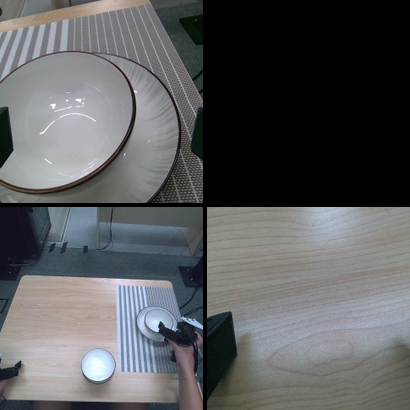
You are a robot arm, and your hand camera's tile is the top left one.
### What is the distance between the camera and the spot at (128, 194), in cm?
roughly 14.5 centimetres

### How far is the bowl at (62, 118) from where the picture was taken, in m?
roughly 0.196 metres

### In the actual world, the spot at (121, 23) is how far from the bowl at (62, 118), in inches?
roughly 8.0 inches

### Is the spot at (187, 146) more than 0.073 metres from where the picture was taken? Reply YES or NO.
YES

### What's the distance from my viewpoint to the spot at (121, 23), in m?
roughly 0.310 metres

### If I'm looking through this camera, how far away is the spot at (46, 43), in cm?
roughly 30.4 centimetres

